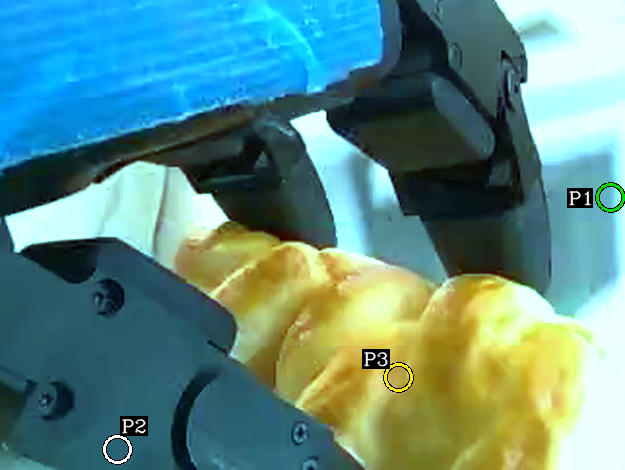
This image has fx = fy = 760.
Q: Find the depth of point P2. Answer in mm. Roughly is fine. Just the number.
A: 84
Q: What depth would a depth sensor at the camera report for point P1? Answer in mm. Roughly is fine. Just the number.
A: 1167
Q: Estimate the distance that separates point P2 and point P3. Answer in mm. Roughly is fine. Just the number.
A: 52
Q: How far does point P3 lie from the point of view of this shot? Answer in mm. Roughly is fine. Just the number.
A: 122
